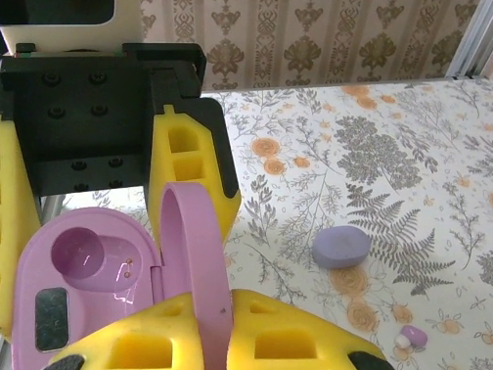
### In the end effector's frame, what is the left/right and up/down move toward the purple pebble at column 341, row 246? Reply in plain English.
The gripper should go 13.7 cm right and 17.2 cm down.

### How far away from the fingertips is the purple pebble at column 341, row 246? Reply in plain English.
Estimated at 33.5 cm.

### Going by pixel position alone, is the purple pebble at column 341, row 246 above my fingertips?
Yes.

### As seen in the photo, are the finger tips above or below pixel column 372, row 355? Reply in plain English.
In the photo, the finger tips are above pixel column 372, row 355.

